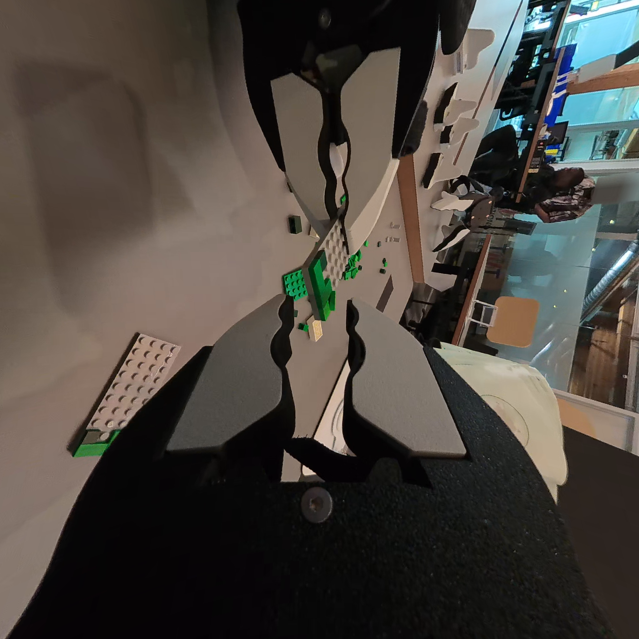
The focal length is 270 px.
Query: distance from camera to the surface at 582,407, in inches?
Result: Its depth is about 118.1 in.
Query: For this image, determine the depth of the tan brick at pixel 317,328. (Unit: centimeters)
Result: 35.1 cm.
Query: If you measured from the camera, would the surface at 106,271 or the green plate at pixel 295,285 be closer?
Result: The closer one is the surface at 106,271.
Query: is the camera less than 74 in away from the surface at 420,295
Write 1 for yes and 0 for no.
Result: 0
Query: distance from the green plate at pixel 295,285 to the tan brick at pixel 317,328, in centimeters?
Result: Just about 7.6 cm.
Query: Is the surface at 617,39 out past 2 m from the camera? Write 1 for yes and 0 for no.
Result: 1
